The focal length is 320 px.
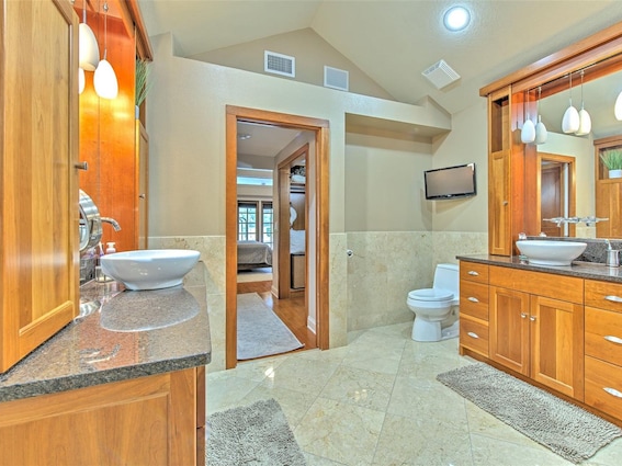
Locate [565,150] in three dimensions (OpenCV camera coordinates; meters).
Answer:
(2.10, -0.68, 2.59)

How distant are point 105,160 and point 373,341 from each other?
2.63m

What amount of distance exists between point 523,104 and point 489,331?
6.52 feet

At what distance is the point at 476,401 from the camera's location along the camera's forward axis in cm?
202

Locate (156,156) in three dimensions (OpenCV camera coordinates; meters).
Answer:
(-1.15, -0.57, 2.47)

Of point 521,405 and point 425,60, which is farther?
point 425,60

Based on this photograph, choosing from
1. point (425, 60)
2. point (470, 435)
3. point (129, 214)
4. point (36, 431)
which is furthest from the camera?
point (425, 60)

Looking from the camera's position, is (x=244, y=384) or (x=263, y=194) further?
(x=263, y=194)

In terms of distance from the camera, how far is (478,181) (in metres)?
3.22

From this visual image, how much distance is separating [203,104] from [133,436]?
2.41 meters

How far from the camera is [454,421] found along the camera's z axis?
1840 mm

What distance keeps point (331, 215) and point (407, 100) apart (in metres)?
1.68

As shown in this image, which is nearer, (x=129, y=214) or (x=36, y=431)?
(x=36, y=431)

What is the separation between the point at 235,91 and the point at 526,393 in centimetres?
306

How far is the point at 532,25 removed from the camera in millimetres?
2323

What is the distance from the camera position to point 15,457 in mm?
631

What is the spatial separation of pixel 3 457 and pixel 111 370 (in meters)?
0.22

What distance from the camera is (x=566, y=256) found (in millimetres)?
2144

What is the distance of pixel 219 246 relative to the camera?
8.62 ft

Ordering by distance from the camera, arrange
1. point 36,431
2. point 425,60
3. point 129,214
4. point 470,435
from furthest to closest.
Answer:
point 425,60 → point 129,214 → point 470,435 → point 36,431

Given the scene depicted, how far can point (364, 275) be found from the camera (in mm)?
3498

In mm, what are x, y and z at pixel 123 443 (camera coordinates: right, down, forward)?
(-395, 445, 700)

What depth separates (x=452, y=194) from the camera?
3427 millimetres
